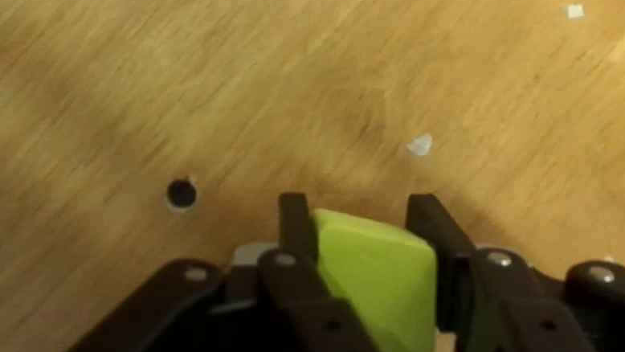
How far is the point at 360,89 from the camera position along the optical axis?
182 mm

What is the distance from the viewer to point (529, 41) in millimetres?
186

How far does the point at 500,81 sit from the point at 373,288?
83mm

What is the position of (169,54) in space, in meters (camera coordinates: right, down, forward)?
(-0.043, -0.037, 0.175)

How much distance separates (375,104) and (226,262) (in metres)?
0.066

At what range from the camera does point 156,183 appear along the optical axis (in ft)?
0.576

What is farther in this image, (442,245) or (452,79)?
(452,79)

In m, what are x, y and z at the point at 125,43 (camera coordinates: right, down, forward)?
(-0.056, -0.040, 0.174)

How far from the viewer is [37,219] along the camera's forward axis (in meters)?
0.172

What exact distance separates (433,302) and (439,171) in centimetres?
5.5

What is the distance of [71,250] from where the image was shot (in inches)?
6.83

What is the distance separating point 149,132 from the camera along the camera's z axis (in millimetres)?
175

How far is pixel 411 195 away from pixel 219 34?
74 millimetres

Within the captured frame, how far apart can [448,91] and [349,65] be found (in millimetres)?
31

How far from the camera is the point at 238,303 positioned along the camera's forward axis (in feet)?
0.384

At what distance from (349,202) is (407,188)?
1.9 centimetres

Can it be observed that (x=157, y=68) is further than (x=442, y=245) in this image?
Yes

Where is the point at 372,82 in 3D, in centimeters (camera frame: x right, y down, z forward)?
(1.8, -2.8, 18.2)

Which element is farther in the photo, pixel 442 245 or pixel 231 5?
pixel 231 5

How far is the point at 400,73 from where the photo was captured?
18.3 cm

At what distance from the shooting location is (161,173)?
0.577 feet
